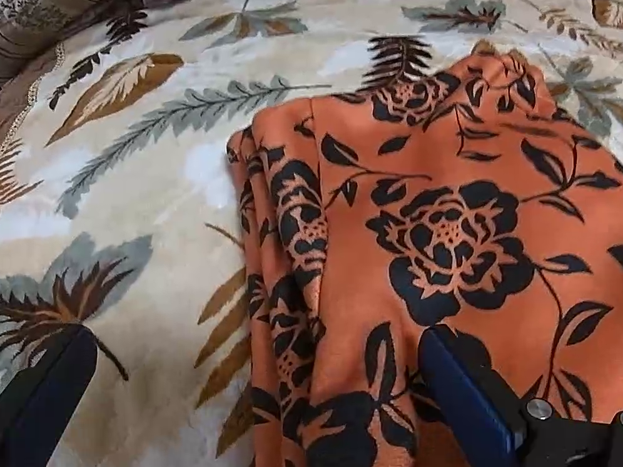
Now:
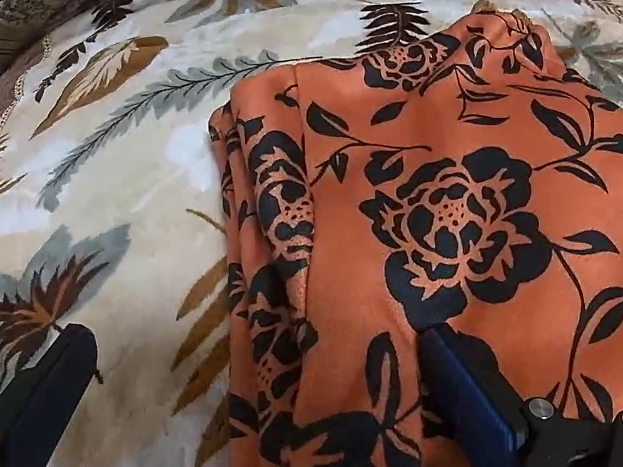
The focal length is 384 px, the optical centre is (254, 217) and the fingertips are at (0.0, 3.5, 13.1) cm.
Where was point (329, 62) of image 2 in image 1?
[342, 96]
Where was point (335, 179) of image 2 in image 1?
[346, 203]
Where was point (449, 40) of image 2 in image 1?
[450, 79]
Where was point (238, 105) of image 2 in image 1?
[261, 134]
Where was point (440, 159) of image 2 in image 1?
[438, 187]
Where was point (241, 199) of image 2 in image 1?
[263, 217]
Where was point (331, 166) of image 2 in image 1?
[342, 192]
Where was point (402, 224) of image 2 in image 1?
[405, 237]
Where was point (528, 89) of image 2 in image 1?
[520, 128]
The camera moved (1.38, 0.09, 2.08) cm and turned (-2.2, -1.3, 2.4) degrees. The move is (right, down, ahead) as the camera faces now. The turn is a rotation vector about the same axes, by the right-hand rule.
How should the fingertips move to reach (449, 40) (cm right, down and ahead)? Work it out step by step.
Match in image 1: (450, 79)
Lens distortion: too large to triangulate
Depth by eye ≈ 19.8 cm
Right of the camera ≈ 12.2 cm
Down from the camera ≈ -11.0 cm
From the fingertips = (right, down, depth) - fingertips = (12.2, -11.0, 19.8) - (0.0, 3.5, 13.1) = (12.2, -14.5, 6.7) cm
Would the fingertips close on that exact spot? no
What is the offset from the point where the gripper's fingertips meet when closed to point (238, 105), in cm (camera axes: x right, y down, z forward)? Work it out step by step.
Match in image 1: (261, 134)
Lens distortion: small
With the camera's turn undone = (261, 134) rotated by (2.2, 1.3, -2.4) degrees = (266, 118)
Parallax in x = 266 - 238 = 28 px
Pixels from centre = 266 - 254 = 12 px
Depth = (focal length · move right - pixels from centre · move ahead) / parallax = (384 · 1.38 - 12 · 2.08) / 28 = (529.92 - 24.96) / 28 = 504.96 / 28 = 18.0 cm
Right of the camera ≈ -0.7 cm
Down from the camera ≈ -5.4 cm
From the fingertips = (right, down, depth) - fingertips = (-0.7, -5.4, 18.0) - (0.0, 3.5, 13.1) = (-0.7, -8.9, 4.9) cm
Would the fingertips close on that exact spot? no
